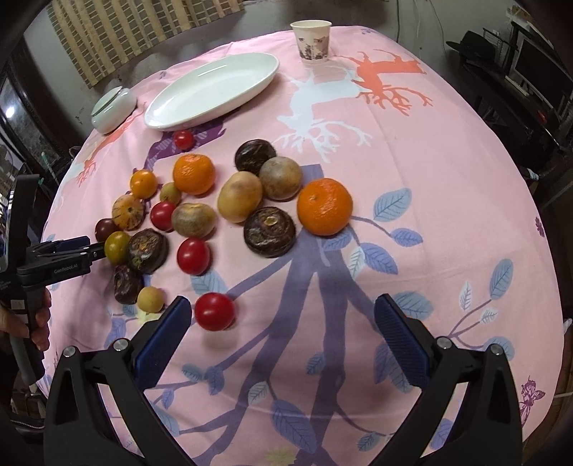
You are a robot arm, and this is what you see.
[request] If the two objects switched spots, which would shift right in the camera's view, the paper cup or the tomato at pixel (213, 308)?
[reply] The tomato.
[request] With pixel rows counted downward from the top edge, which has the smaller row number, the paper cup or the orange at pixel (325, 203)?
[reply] The paper cup.
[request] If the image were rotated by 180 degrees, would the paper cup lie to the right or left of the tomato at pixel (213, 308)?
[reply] Left.
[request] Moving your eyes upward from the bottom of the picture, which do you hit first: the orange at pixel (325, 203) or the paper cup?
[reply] The orange.
